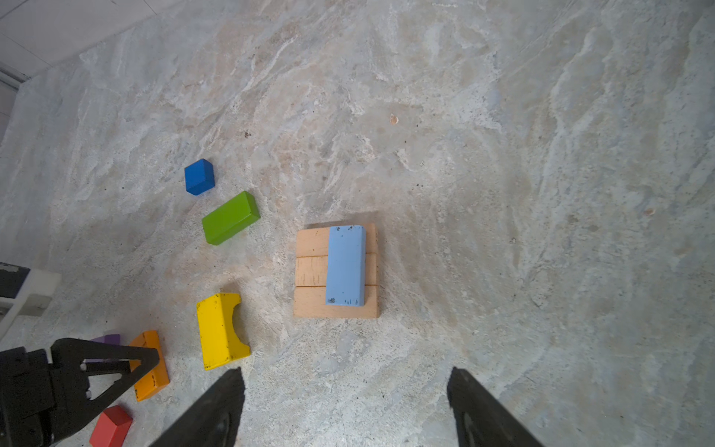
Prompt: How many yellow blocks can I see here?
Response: There is one yellow block.

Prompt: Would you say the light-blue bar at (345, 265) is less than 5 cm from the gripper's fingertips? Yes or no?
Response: No.

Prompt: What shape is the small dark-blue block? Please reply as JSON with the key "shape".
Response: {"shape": "cube"}

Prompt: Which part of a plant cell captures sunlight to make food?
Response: The chloroplast

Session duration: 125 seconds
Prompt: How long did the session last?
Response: The session lasted 125 seconds.

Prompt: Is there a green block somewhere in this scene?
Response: Yes, there is a green block.

